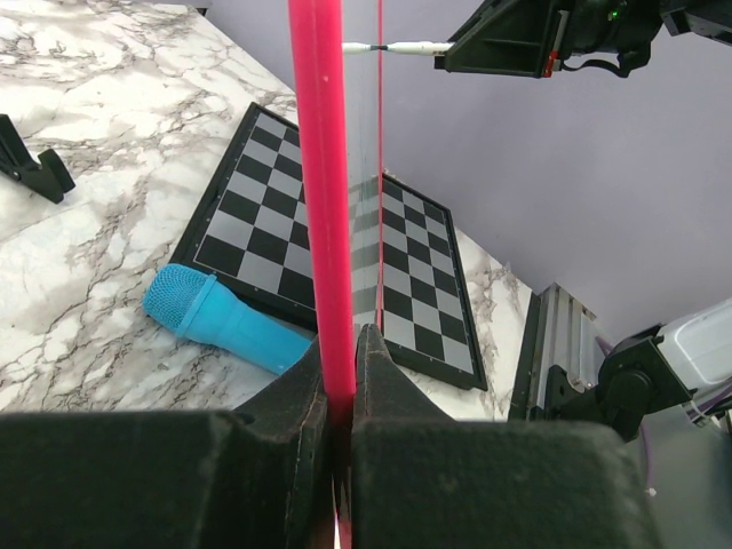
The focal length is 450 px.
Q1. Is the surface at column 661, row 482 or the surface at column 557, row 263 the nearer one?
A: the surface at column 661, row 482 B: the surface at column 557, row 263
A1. A

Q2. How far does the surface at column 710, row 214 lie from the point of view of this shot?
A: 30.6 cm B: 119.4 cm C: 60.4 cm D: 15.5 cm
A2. C

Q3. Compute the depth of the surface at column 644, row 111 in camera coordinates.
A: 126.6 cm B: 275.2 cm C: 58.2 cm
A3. C

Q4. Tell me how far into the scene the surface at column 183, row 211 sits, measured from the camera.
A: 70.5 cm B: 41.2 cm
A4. B

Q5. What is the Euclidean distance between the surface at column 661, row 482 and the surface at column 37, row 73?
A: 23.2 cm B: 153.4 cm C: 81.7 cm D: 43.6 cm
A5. C

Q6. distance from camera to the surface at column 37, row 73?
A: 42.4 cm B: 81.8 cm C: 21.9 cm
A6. A

